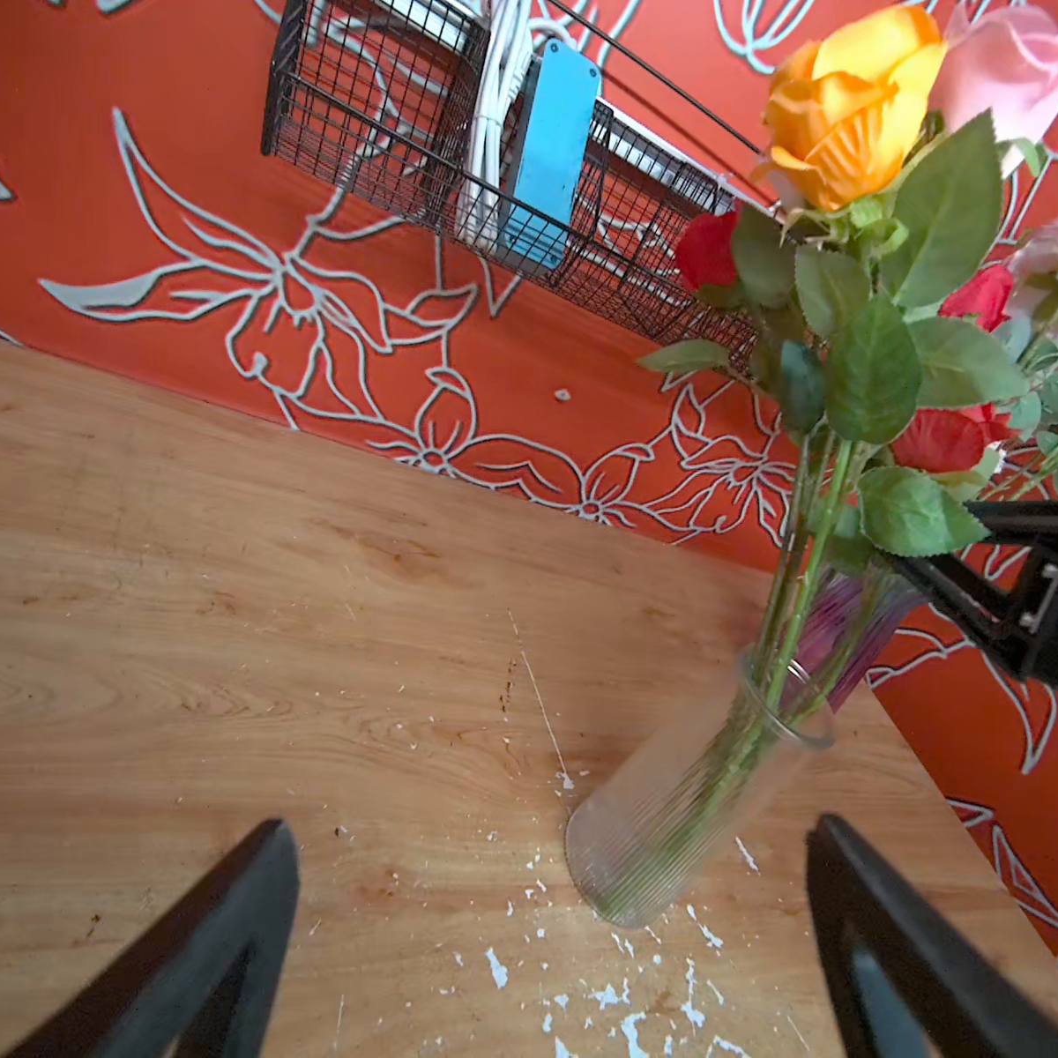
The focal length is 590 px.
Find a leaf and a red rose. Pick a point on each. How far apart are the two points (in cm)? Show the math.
Leaf: pixel (918, 523), depth: about 25.6 cm
Red rose: pixel (706, 240), depth: about 37.8 cm
Gap in the image plane: about 17.6 cm
Depth gap = 37.8 - 25.6 = 12.2 cm
Distance = sqrt(gap in the image plane^2 + depth gap^2) = sqrt(17.6^2 + 12.2^2) = 21.4 cm
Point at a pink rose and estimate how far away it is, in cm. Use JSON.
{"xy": [1012, 60], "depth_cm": 23.3}
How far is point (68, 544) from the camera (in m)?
0.424
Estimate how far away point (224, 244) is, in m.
0.558
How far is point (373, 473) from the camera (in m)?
0.655
